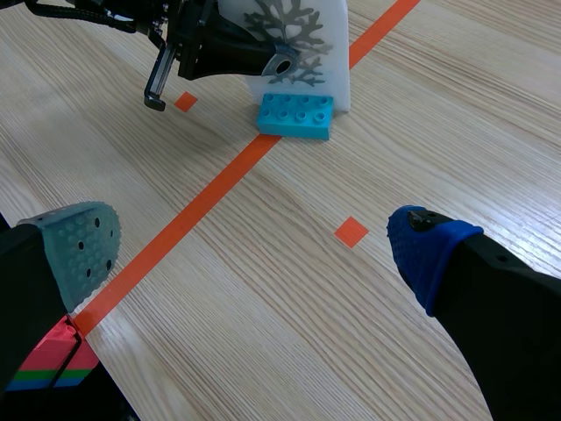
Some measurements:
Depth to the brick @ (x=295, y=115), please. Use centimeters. The camera is 30.6 centimeters from the brick @ (x=295, y=115).
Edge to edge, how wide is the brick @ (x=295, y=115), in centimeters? Approximately 3.8 centimeters.
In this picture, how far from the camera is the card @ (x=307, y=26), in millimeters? 241 millimeters, roughly.
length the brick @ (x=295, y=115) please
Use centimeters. It's 6.6 centimeters long.
